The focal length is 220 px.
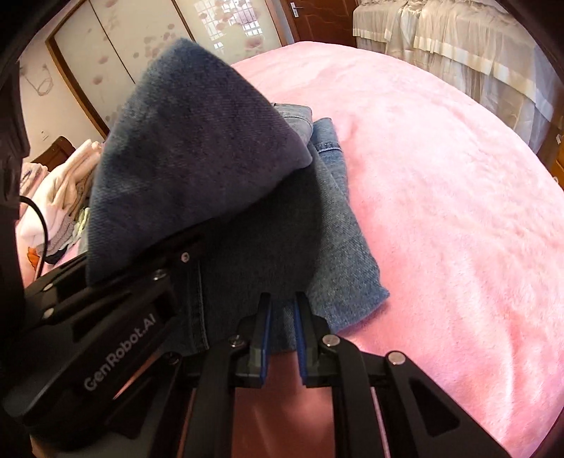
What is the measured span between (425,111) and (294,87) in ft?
0.878

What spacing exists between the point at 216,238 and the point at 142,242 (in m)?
0.081

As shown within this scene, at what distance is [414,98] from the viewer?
0.769 ft

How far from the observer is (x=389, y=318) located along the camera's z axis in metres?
0.118

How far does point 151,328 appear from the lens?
0.205 feet

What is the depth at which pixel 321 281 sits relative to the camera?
0.124 m

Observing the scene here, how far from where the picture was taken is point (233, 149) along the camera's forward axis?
94mm

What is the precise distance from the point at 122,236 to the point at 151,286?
2.7 centimetres

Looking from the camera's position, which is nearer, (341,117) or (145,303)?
(145,303)

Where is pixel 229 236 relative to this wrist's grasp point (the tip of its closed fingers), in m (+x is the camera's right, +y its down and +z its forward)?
(-0.042, -0.041, 0.031)

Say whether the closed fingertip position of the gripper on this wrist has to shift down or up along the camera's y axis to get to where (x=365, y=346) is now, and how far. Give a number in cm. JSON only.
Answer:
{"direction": "down", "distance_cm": 2.7}

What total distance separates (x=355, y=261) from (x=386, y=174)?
3.96 inches

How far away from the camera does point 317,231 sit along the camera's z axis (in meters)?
0.139

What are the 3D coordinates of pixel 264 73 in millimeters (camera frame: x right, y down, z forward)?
(-61, -542, 531)

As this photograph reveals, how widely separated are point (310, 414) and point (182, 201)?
13.8 cm

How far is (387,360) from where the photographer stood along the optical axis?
0.062 meters

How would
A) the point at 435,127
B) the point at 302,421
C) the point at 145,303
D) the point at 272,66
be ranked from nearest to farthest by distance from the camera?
the point at 145,303 < the point at 302,421 < the point at 435,127 < the point at 272,66

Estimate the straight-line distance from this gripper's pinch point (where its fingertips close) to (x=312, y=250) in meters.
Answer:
0.036

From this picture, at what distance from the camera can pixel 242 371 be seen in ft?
0.205

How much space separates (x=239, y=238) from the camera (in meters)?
0.156

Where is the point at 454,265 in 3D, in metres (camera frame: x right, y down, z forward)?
(0.121, 0.016, 0.116)

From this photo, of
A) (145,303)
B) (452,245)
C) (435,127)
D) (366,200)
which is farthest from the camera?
(435,127)

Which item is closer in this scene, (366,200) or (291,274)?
(291,274)

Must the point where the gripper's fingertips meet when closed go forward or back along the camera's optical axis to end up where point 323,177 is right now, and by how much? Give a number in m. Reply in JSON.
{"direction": "forward", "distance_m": 0.027}

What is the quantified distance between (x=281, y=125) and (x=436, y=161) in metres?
0.165

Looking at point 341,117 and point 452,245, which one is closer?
point 452,245

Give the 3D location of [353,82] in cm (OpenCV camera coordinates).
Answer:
(12.8, -29.5, 30.3)
